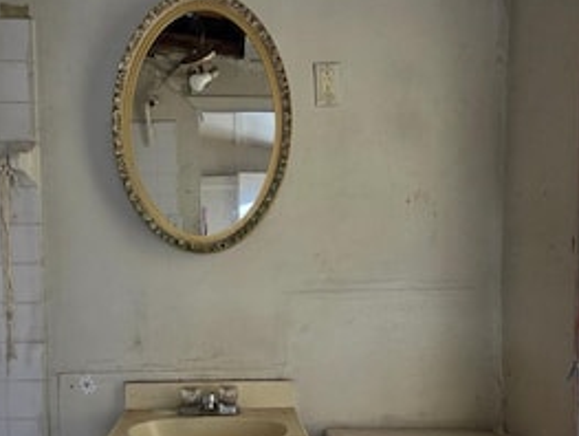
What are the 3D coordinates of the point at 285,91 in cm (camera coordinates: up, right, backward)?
(35, -2, -174)

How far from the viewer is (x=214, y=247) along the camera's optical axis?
66.3 inches

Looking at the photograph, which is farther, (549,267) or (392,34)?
(392,34)

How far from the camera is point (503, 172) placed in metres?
1.82

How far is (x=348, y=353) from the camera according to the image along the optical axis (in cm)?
174

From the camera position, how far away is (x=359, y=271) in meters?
1.76

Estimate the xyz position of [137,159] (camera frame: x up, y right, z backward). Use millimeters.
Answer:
(156, -444, -1681)

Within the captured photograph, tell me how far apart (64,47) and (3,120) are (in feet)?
0.89

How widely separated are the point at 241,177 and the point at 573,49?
0.88 m

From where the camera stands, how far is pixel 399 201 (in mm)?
1798

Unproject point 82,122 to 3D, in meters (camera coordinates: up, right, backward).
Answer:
(0.26, -0.61, -1.70)

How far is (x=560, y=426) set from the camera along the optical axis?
4.75 feet

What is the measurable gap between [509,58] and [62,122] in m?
1.30

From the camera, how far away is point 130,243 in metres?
1.69

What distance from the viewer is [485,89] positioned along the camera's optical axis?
6.04 ft

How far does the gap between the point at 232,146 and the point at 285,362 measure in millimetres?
655

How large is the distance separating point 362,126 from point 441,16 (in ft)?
1.28

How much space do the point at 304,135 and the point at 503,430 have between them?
1066 mm

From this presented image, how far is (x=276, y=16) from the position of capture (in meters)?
1.80
